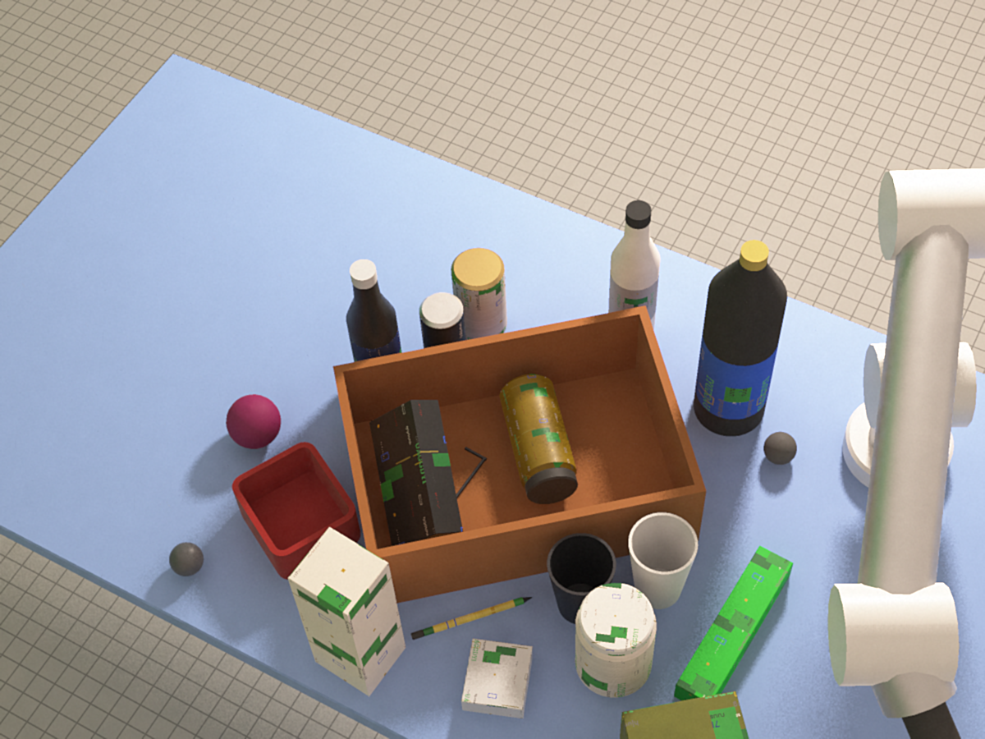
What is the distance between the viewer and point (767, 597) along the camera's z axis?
5.736 ft

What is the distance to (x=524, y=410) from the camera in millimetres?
1857

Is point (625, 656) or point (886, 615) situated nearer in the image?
point (886, 615)

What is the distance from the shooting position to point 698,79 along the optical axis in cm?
324.5

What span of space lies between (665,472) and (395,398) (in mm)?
339

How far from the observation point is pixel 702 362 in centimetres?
182.9

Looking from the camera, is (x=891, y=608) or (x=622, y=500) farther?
(x=622, y=500)

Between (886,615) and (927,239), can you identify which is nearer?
(886,615)

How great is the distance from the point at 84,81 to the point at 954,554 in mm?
2208

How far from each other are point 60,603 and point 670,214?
134.7cm

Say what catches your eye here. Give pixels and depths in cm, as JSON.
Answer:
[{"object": "bin", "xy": [294, 505], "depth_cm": 187.2}, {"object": "cup", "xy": [662, 553], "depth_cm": 178.2}]

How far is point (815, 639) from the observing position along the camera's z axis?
1756 mm

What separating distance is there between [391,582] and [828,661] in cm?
50.4

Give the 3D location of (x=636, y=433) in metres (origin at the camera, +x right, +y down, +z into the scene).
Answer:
(0.176, 0.079, 1.910)

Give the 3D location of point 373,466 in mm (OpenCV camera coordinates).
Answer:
(-145, 118, 1898)

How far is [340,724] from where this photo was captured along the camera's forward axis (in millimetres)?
2498

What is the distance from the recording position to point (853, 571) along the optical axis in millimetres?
1801

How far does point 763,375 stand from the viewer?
181.0 cm
